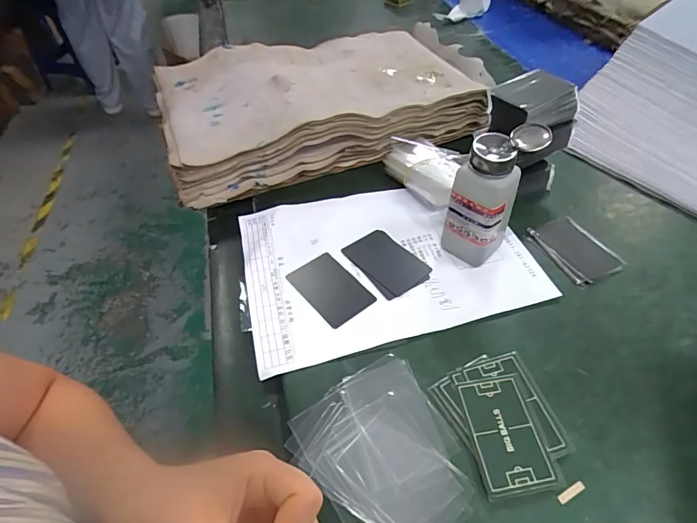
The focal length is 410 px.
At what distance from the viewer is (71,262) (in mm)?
1528

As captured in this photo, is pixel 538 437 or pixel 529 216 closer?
pixel 538 437

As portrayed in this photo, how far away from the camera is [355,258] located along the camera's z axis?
0.440 meters

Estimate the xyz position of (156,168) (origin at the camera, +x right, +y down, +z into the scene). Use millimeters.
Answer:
(-792, -384, 1806)

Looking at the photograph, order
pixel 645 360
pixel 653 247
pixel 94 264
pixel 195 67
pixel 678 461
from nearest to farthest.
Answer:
pixel 678 461
pixel 645 360
pixel 653 247
pixel 195 67
pixel 94 264

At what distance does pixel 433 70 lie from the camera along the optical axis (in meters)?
0.593

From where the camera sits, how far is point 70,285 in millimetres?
1454

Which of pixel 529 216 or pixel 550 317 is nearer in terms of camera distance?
pixel 550 317

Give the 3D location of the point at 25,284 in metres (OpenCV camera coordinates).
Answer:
(-1.069, 0.077, 1.488)

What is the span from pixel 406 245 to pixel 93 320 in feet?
4.172

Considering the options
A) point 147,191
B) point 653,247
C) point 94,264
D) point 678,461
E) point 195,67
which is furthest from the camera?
point 147,191

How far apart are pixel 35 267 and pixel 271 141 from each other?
1434 mm

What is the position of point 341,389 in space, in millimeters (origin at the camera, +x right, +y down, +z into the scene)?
(-5, 104, 341)

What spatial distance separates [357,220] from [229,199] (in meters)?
0.159

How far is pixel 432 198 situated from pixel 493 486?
304 mm

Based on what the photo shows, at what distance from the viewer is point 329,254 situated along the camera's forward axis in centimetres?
45.1

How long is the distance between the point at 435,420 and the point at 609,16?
3.018ft

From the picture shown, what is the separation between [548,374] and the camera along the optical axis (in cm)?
34.1

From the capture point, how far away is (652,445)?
0.299 metres

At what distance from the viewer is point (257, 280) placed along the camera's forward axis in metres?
0.431

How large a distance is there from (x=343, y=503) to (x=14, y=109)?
2.668m

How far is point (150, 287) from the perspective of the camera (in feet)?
4.818

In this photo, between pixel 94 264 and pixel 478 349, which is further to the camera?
pixel 94 264
